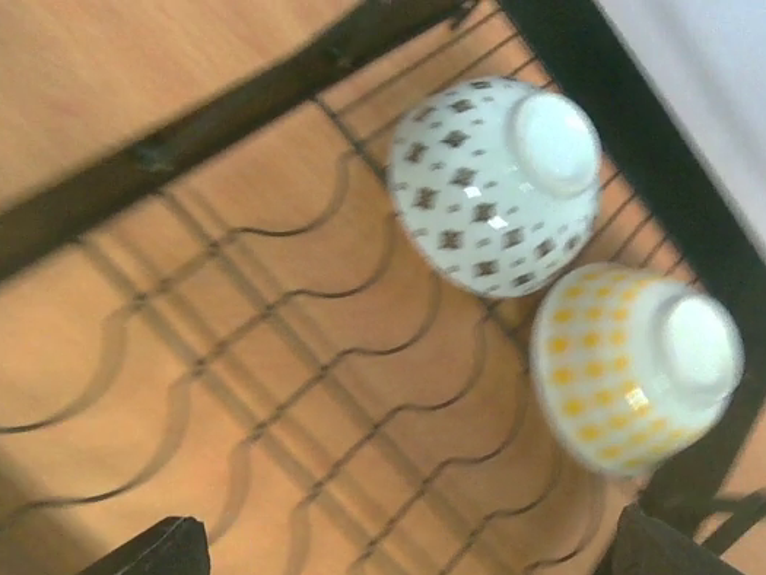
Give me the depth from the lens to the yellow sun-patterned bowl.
27.4 centimeters
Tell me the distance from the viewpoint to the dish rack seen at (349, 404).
28.0 centimeters
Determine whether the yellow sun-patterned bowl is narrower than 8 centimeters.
No
